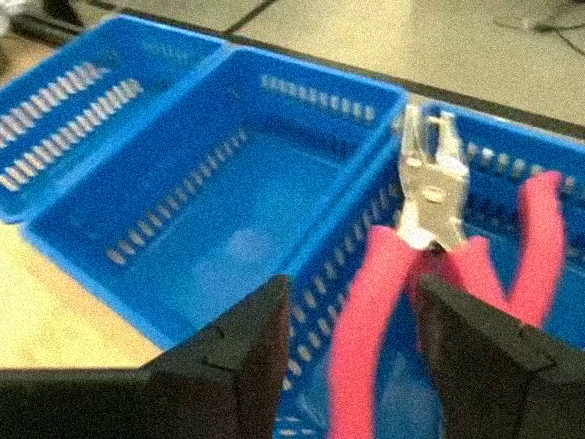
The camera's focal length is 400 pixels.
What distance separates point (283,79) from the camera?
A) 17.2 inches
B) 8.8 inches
B) 8.8 inches
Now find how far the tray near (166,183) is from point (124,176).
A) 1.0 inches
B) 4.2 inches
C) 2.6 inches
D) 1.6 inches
A) 1.0 inches
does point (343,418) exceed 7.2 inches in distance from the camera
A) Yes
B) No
B) No
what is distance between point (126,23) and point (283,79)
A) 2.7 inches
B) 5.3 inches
B) 5.3 inches
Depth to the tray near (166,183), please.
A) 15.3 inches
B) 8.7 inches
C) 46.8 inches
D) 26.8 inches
B) 8.7 inches
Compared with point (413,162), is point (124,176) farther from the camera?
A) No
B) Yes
B) Yes
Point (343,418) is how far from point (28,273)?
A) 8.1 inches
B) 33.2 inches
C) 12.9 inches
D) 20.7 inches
A) 8.1 inches
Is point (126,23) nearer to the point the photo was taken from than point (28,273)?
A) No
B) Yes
A) No
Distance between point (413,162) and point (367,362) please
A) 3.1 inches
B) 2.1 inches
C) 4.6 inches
A) 3.1 inches
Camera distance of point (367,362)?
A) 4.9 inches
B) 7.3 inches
A) 4.9 inches
